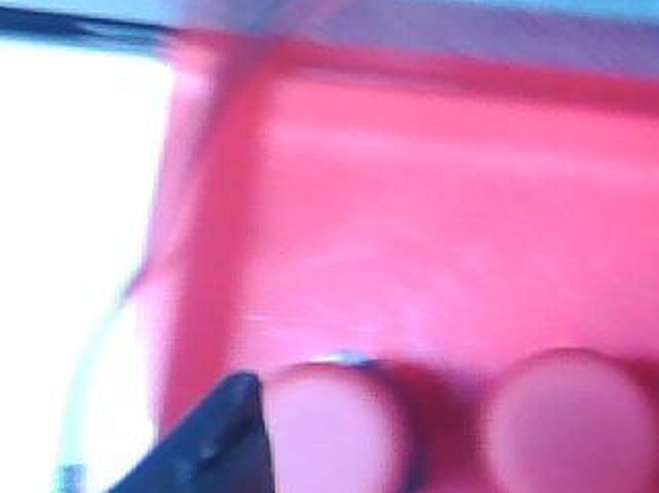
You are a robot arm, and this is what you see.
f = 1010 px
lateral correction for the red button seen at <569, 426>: right
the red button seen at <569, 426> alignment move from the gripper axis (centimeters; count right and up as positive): [2, -6]
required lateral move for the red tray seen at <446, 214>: left
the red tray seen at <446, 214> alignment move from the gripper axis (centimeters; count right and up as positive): [-1, -5]
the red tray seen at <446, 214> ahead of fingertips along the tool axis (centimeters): 18
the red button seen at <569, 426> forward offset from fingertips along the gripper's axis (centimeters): 9
